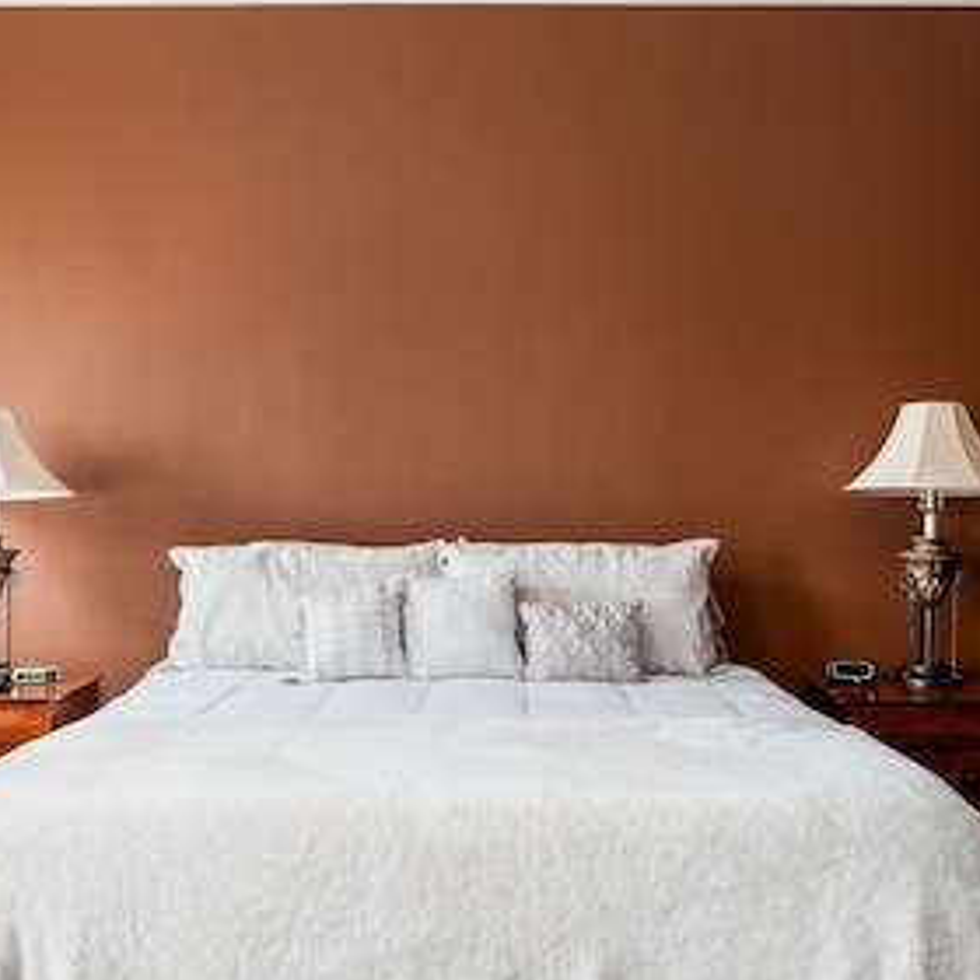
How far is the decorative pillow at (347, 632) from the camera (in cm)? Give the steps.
Edges: (301, 632), (402, 632)
Real size ≈ 28.6 cm
Size in the image = 402 − 301 = 101 px
Focal length ≈ 1290 px
Depth = focal length × real size / size in the image = 1290 × 28.6 / 101 = 365.3 cm
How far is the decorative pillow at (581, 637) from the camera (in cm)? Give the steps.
Edges: (522, 641), (642, 642)
Real size ≈ 33.6 cm
Size in the image = √((642 − 522)² + (642 − 641)²) = 120 px
Depth = focal length × real size / size in the image = 1290 × 33.6 / 120 = 361.2 cm
